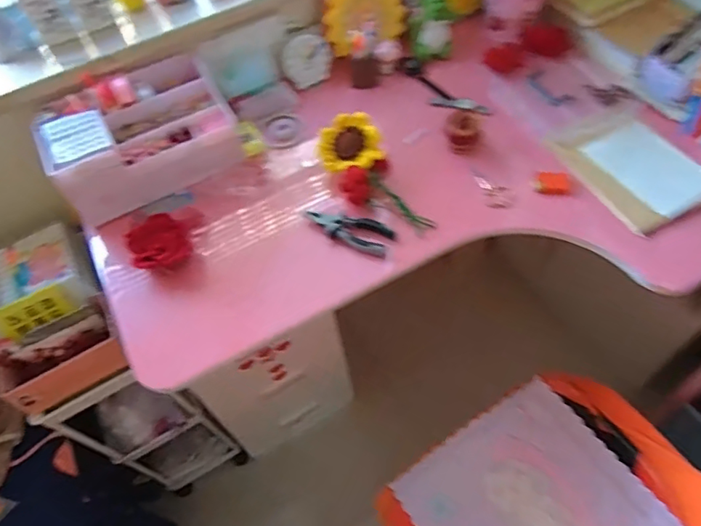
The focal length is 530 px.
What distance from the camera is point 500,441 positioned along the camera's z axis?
93.9 cm

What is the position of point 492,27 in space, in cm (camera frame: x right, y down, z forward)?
(30.0, -49.4, 110.8)

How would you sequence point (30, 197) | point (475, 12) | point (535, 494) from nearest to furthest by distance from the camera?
1. point (535, 494)
2. point (30, 197)
3. point (475, 12)

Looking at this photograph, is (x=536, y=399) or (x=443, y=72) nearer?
(x=536, y=399)

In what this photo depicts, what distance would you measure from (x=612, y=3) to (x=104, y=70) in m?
0.957

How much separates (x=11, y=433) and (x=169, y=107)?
0.663 metres

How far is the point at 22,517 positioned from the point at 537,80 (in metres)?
1.227

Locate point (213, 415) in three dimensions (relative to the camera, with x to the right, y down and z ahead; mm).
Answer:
(-323, 363, 1267)

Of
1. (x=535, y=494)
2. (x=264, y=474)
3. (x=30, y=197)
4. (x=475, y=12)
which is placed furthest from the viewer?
(x=264, y=474)

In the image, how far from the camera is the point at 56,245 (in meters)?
0.996

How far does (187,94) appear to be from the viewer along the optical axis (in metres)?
0.956

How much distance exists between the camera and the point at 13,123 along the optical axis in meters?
0.926

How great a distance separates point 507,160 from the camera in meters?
1.084

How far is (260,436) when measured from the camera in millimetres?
1401

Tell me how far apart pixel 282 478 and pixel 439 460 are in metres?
0.736

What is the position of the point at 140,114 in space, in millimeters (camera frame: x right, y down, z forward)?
(-359, -255, 935)

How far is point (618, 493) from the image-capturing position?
869 millimetres

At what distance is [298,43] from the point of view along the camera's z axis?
1.038 meters

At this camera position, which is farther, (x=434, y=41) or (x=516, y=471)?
(x=434, y=41)

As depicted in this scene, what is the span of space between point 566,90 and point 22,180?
1.023 m

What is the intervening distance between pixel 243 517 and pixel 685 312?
49.07 inches

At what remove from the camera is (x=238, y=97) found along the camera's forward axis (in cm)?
101.1

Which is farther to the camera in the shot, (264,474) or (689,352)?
(264,474)
